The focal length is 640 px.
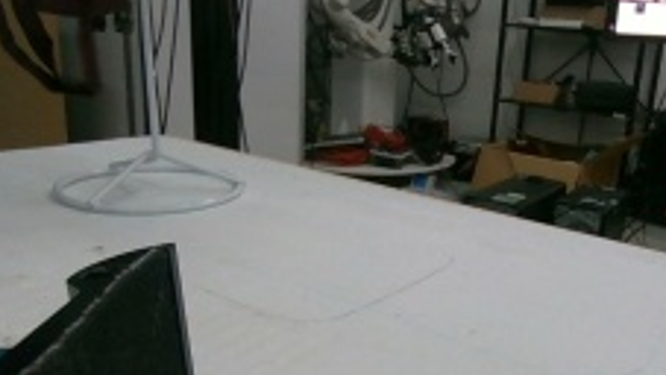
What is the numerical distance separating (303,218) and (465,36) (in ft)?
10.503

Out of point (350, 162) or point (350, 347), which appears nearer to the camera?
point (350, 347)

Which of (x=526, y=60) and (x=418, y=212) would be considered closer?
(x=418, y=212)

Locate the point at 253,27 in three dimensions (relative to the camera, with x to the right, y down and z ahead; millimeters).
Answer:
(-273, -570, 2410)

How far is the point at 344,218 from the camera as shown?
465 millimetres

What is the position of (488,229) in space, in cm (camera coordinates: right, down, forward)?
(11.1, 3.0, 44.5)

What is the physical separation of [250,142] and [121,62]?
20.10 inches

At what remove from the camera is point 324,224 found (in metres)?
0.448

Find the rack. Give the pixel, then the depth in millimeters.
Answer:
(148,186), 542 millimeters

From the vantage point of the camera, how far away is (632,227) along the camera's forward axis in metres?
2.514

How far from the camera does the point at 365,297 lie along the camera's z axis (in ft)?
1.081

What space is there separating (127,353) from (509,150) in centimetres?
279.3

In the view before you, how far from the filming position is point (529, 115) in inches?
134.64

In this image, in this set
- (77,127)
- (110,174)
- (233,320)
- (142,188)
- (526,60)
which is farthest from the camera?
(526,60)

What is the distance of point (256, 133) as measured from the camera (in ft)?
8.212

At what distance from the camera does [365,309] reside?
314mm

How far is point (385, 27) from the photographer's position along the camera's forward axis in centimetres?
317.2

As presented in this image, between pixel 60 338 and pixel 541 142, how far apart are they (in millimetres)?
3126
